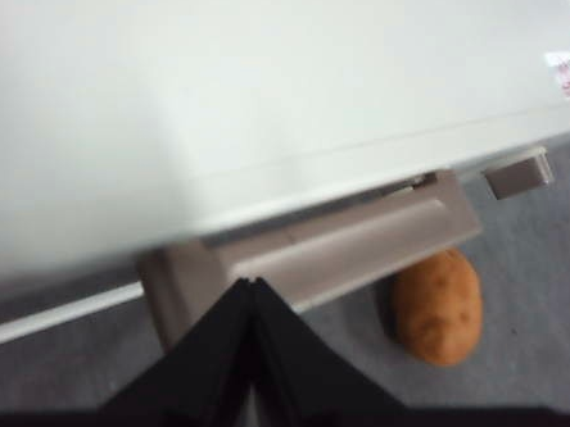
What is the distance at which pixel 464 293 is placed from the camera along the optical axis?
42.3 centimetres

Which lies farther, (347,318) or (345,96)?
(347,318)

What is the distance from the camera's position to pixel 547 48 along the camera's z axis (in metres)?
0.270

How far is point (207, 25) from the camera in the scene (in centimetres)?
15.1

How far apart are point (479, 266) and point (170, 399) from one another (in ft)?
1.625

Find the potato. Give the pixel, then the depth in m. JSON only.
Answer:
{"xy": [437, 308], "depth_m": 0.414}

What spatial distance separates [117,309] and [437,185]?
19.8 centimetres

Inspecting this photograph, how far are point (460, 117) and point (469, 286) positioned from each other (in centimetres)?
24.5

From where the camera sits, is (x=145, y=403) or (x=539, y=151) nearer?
(x=145, y=403)

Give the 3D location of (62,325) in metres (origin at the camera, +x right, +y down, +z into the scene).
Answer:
(-0.118, 0.059, 0.306)

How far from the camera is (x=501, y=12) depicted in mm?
254

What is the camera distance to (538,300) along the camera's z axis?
57.6 centimetres

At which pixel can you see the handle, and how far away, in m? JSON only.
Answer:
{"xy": [343, 244], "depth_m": 0.177}

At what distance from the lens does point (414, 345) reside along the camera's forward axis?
0.425 meters

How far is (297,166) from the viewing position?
0.513ft

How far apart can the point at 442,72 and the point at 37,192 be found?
6.01 inches

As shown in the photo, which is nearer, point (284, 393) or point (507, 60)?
point (284, 393)

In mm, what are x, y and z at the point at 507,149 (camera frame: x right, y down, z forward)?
(85, -25, 227)

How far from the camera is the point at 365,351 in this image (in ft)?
1.401
